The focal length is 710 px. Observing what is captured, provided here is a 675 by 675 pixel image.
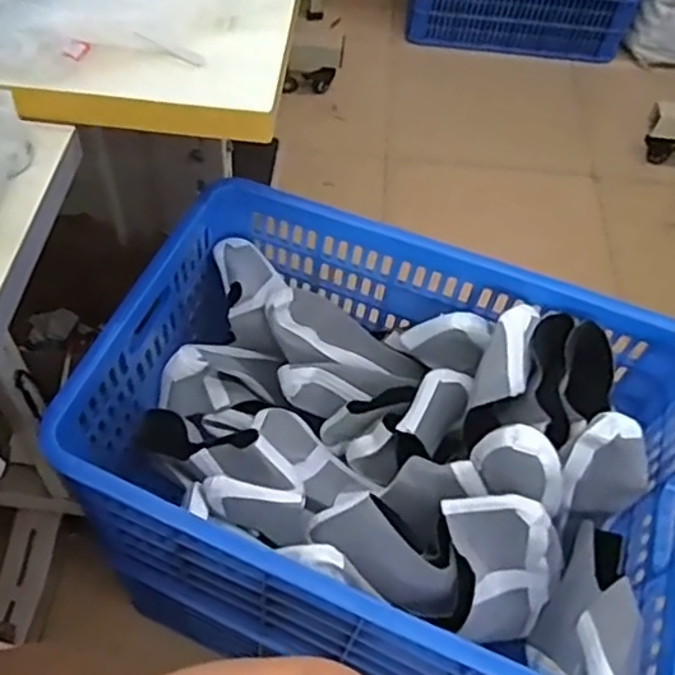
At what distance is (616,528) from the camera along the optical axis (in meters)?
0.83

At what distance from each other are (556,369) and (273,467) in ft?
1.07

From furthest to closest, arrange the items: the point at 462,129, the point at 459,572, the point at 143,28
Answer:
the point at 462,129 > the point at 459,572 > the point at 143,28

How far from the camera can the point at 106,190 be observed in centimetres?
106.8

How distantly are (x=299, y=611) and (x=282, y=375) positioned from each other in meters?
0.28

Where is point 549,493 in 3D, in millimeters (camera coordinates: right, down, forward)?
(210, 156, 769)

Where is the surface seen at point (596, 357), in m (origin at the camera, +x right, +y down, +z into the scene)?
(0.272, 0.019, 0.805)

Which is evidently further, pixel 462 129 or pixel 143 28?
pixel 462 129

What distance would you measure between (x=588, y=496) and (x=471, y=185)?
1.15 meters

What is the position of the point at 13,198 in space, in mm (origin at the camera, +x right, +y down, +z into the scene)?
(-280, -120, 577)

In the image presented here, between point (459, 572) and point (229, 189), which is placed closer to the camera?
point (459, 572)

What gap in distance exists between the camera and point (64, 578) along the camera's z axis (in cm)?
113.1

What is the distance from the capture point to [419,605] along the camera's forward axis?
29.87 inches

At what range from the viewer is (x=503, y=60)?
6.237ft

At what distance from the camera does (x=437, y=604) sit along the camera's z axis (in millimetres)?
756

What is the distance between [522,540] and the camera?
755mm

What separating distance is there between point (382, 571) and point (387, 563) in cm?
1.0

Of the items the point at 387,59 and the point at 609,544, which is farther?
the point at 387,59

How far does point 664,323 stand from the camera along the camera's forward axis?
0.80 meters

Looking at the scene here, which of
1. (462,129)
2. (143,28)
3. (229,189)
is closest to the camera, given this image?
(143,28)

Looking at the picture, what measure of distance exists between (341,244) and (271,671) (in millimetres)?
590

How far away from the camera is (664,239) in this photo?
163.8 centimetres

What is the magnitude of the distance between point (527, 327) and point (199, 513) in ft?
1.32
